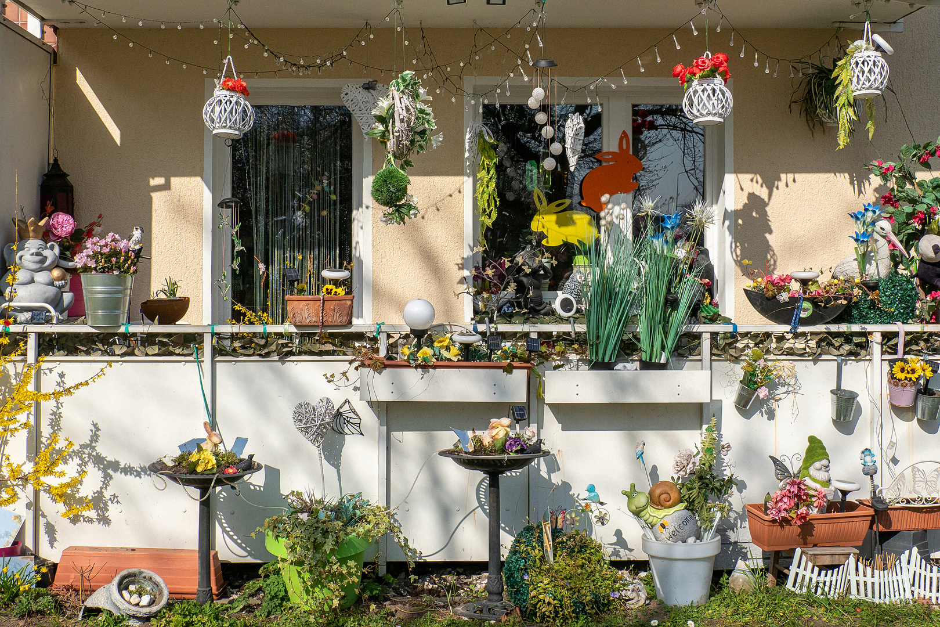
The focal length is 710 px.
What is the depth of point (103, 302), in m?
3.551
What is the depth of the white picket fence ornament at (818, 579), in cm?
333.6
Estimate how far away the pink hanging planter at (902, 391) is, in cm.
361.5
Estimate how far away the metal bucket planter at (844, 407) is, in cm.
359.8
